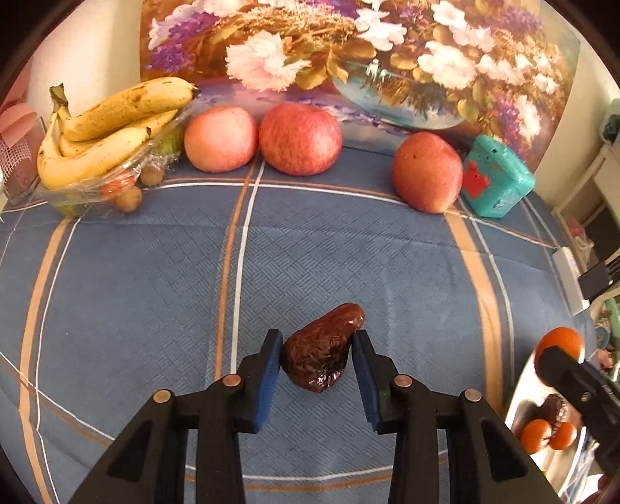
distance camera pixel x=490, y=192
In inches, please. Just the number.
8.3
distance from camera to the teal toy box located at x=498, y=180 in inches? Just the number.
7.6
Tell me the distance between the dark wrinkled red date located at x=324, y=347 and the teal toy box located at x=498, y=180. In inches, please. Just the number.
10.3
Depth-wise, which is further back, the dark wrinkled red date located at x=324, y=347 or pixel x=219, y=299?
pixel x=219, y=299
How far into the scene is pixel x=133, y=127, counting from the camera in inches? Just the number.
5.4
